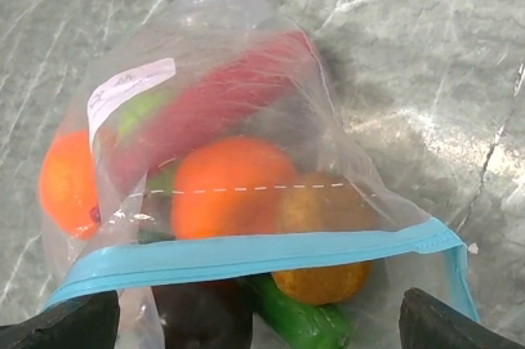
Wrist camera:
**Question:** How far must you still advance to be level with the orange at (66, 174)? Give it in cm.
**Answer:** approximately 15.3 cm

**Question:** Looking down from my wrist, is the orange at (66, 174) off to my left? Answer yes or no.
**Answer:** yes

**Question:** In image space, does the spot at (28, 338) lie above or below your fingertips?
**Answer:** below

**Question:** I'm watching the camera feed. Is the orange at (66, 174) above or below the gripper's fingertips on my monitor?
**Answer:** above

